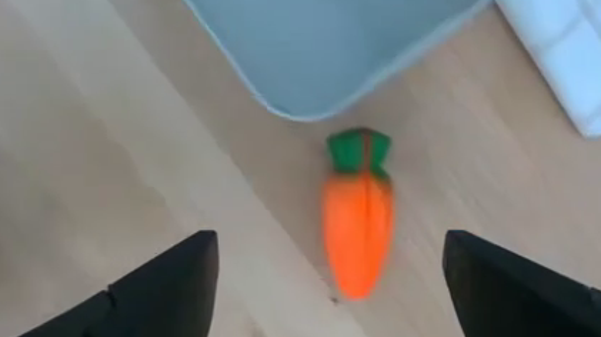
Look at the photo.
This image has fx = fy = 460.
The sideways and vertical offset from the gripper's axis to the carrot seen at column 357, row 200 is 2.2 cm right and 3.7 cm down.
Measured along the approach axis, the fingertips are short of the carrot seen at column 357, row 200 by 11.9 cm.
